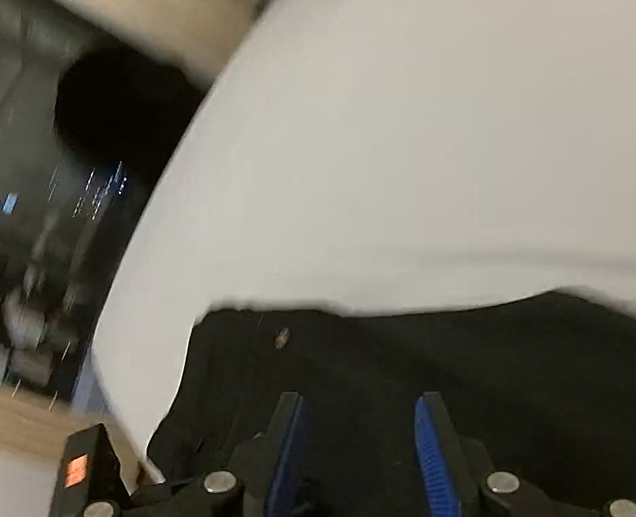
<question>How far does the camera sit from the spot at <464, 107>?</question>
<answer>Approx. 33 cm.</answer>
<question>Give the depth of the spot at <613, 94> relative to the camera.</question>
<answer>Approx. 22 cm.</answer>
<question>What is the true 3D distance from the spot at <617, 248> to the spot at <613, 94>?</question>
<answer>Approx. 12 cm.</answer>
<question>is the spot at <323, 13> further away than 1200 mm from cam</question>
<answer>No.</answer>
